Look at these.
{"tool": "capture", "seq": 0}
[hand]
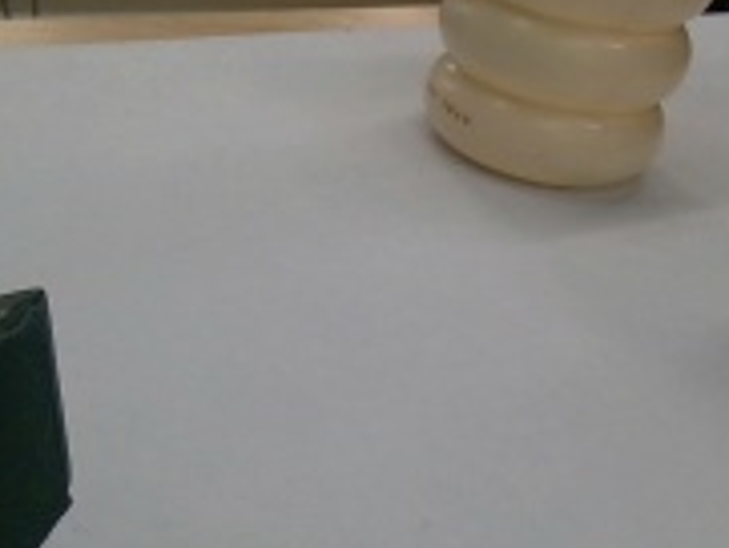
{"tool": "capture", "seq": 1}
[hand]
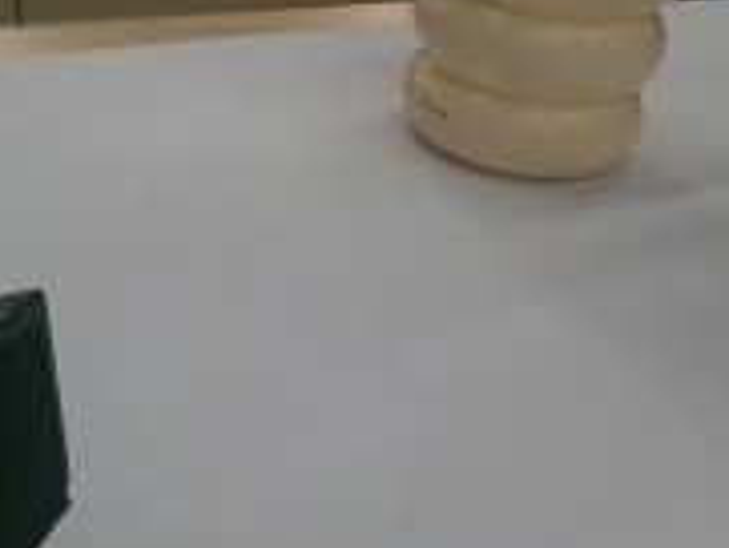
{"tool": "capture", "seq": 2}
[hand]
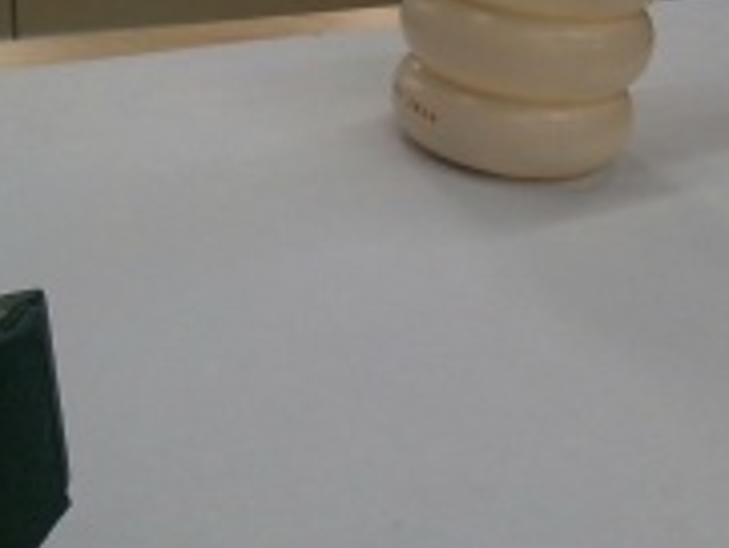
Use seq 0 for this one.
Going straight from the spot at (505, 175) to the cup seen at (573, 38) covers 0.061 metres.
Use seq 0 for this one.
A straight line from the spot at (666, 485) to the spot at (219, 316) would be 0.130 metres long.
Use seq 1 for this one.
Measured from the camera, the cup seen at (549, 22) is 0.321 metres away.
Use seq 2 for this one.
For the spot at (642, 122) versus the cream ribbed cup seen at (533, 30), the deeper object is the spot at (642, 122).
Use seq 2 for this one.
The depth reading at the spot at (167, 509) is 0.193 metres.
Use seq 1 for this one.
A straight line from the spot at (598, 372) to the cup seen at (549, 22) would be 0.140 metres long.
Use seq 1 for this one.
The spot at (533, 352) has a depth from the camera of 0.256 metres.
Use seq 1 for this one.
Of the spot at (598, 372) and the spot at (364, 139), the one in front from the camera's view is the spot at (598, 372).
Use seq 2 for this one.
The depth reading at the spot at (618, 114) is 0.354 metres.
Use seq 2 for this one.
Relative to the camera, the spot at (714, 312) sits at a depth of 0.285 metres.
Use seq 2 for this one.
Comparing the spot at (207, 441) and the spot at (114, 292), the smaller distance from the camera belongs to the spot at (207, 441).
